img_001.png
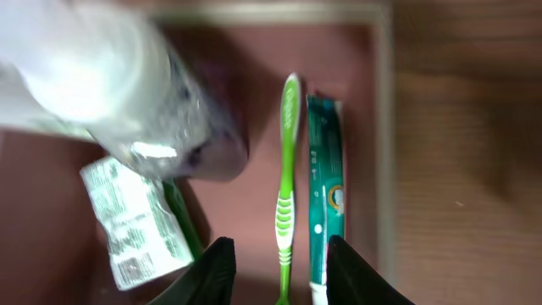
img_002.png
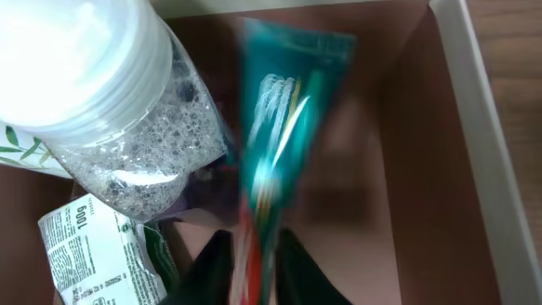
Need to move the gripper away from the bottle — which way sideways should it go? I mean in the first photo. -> right
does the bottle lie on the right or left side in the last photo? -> left
